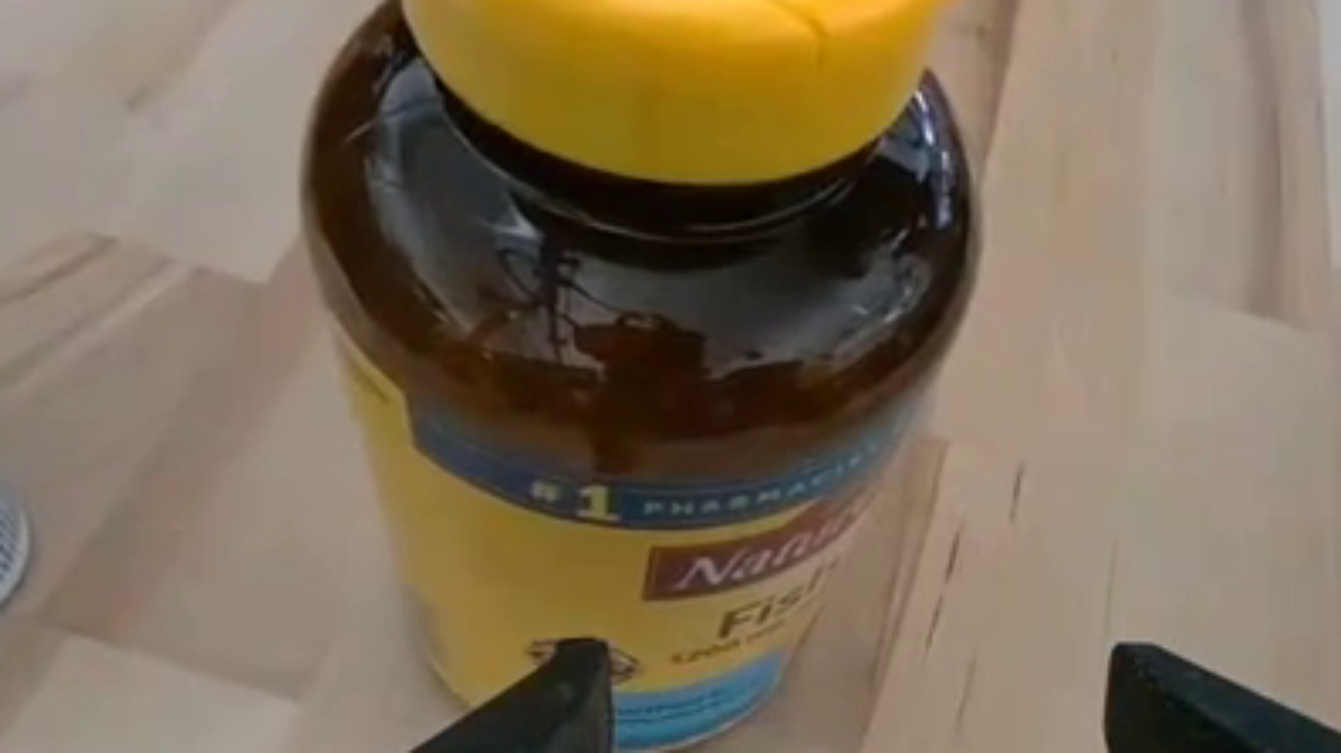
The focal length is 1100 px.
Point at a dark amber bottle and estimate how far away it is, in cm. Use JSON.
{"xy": [650, 305], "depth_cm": 10.0}
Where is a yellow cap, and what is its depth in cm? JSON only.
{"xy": [680, 28], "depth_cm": 7.9}
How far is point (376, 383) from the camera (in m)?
0.11
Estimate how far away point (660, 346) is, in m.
0.10
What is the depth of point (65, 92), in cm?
23.9
